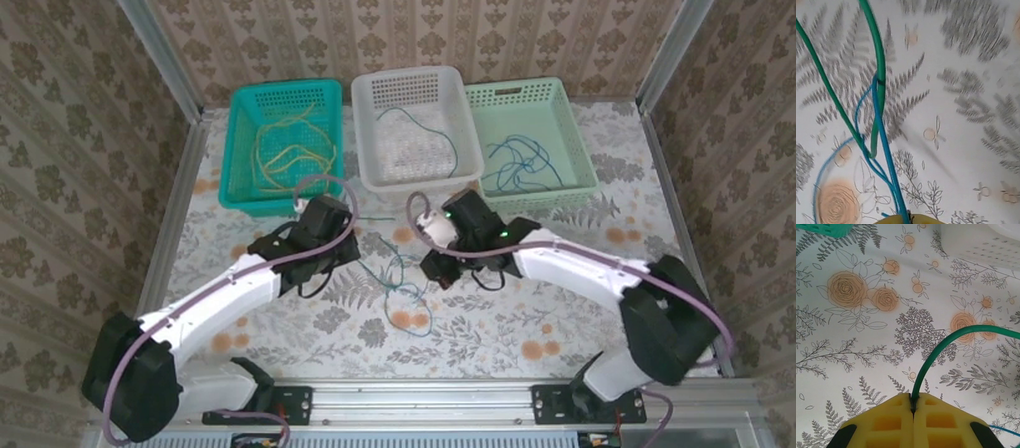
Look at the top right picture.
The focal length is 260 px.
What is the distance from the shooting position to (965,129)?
17.4 centimetres

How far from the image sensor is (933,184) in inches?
6.80

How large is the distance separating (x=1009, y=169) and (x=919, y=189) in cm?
6.0

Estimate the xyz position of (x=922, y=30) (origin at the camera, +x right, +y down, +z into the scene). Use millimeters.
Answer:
(11, -60, 198)

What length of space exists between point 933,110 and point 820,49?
0.114 meters

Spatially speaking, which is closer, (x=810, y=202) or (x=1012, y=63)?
(x=1012, y=63)

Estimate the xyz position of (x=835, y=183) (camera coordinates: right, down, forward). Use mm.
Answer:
(-55, 55, 195)

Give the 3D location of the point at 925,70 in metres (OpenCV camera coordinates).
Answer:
(0.013, -0.029, 0.191)

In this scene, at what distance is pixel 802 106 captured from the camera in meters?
0.218

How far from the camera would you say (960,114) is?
0.177 m

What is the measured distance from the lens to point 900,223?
0.081 m

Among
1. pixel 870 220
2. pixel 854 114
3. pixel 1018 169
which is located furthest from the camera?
pixel 854 114

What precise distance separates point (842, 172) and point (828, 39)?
113mm

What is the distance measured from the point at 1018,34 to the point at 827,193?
0.177 metres

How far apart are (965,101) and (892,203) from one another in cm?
8.6

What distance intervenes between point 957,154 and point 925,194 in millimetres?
35

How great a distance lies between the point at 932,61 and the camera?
0.190 meters

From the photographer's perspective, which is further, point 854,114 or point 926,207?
point 854,114

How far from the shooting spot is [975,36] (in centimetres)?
18.4

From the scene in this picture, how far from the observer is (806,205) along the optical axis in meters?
0.199

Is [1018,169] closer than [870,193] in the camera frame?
Yes

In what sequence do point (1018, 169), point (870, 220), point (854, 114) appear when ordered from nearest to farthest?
1. point (1018, 169)
2. point (870, 220)
3. point (854, 114)

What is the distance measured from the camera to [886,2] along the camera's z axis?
21.2 cm
